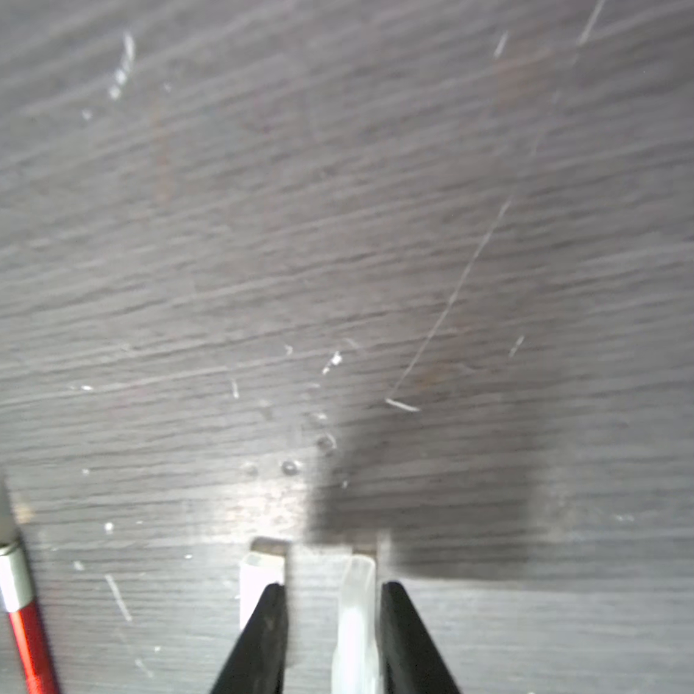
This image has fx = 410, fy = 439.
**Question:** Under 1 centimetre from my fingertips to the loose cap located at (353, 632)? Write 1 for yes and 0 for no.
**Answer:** 0

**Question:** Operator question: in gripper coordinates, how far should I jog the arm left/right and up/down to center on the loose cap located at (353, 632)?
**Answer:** right 0.002 m, then down 0.021 m

